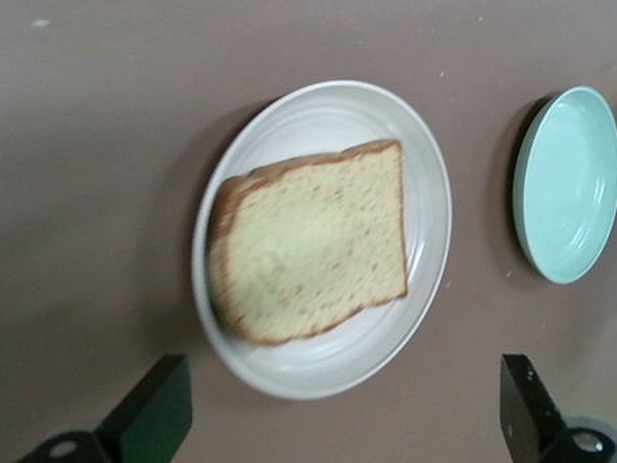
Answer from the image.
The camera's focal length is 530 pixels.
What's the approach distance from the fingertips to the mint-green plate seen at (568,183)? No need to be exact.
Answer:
Around 16 inches
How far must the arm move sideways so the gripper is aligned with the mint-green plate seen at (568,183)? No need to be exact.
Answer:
Right by 8 inches
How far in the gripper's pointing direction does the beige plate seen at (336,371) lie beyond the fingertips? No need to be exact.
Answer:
Around 7 inches
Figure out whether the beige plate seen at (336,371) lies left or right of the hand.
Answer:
Left
